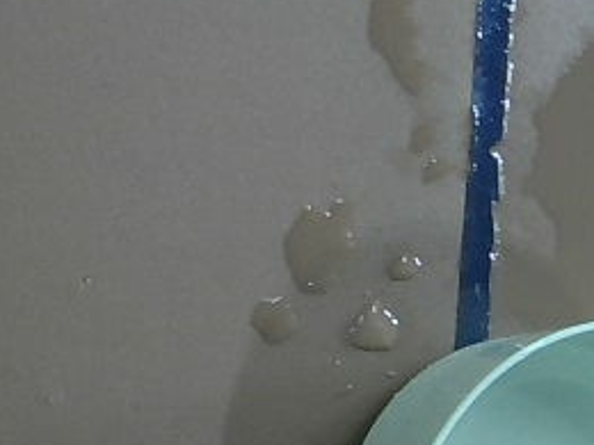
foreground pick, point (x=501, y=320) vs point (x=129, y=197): Point (x=129, y=197)
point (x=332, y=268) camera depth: 27 cm
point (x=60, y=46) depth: 24 cm
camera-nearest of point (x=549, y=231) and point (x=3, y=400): Point (x=3, y=400)
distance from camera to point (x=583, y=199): 31 cm
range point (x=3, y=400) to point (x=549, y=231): 16 cm
